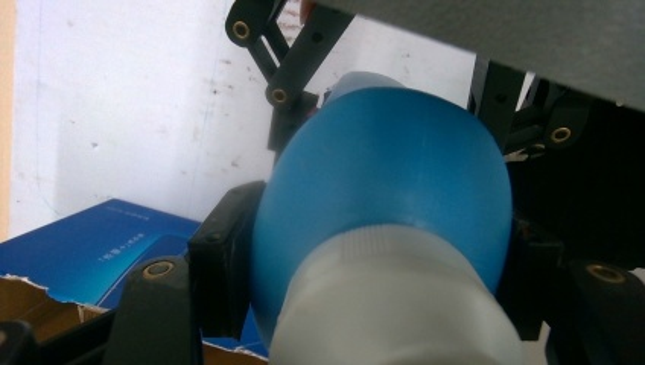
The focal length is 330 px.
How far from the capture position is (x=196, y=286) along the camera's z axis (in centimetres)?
7.2

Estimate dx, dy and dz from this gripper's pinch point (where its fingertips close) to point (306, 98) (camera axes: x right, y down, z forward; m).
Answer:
(-0.015, -0.038, 0.003)

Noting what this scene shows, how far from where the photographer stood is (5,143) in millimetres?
366

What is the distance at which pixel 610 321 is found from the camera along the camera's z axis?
54mm

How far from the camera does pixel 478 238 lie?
0.224ft

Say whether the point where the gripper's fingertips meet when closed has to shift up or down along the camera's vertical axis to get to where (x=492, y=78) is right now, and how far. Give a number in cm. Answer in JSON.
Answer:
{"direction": "up", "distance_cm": 3.7}

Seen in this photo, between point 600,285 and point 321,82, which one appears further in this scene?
point 321,82

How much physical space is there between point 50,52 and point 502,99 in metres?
0.422

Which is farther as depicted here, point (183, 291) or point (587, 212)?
point (587, 212)

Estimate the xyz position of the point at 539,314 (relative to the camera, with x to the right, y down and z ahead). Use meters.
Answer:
(0.047, 0.029, 0.071)

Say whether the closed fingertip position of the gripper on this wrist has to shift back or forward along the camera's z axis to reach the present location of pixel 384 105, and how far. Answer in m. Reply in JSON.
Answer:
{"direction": "back", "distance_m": 0.042}

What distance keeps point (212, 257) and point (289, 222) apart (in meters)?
0.019

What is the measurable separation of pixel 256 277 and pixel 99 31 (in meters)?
0.366

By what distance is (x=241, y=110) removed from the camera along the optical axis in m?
0.338

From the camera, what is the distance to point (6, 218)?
39.0 centimetres

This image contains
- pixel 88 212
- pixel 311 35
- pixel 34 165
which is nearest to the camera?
pixel 311 35

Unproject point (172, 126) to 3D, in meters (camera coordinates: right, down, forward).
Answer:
(-0.159, -0.059, 0.347)

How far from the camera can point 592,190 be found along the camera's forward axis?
33.1 cm

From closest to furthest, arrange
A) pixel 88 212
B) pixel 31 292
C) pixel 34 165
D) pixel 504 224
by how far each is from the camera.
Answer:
pixel 504 224
pixel 31 292
pixel 88 212
pixel 34 165

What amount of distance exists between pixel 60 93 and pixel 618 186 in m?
0.580

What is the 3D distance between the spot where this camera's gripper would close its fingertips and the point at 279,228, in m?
0.044

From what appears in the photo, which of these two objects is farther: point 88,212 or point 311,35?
point 88,212

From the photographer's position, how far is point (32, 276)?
0.746 feet

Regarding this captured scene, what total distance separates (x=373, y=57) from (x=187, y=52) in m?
0.183

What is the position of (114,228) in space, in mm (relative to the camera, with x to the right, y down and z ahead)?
(-199, 44, 313)

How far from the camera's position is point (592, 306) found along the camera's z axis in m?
0.057

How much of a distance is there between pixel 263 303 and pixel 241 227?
0.062 ft
